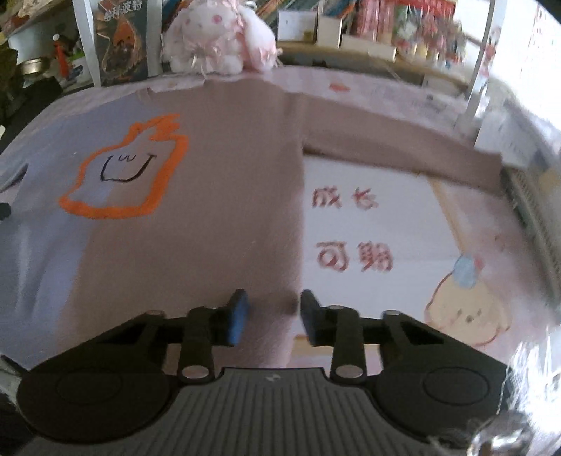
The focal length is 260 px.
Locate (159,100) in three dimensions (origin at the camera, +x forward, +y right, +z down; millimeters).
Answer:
(347, -177, -210)

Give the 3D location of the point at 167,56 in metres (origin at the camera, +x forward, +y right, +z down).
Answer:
(0.418, -0.217, -0.366)

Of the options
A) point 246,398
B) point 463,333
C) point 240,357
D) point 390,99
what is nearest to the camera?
point 246,398

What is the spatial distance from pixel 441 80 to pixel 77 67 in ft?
3.15

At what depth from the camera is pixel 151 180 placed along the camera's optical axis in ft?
0.78

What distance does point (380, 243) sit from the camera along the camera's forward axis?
205 mm

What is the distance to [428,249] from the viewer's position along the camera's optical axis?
20.1 centimetres

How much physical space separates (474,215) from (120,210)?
1.204 feet

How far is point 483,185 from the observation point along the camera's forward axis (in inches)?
10.20

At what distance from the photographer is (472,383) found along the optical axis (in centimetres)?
4.1

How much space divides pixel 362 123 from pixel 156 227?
0.942 ft

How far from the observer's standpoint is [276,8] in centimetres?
41.9

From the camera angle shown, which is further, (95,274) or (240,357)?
(95,274)

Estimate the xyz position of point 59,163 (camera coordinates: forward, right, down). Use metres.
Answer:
(0.266, -0.298, -0.098)

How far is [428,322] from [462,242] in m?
0.10

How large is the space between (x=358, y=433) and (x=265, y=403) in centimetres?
2.0

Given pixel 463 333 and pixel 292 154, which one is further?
pixel 292 154

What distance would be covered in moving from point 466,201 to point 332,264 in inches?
7.61

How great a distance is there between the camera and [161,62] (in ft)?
1.43

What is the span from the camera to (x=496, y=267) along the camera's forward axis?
0.616 feet

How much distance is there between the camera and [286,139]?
0.27 meters

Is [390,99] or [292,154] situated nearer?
[292,154]

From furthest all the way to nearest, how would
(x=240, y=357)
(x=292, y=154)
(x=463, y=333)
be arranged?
(x=292, y=154)
(x=463, y=333)
(x=240, y=357)
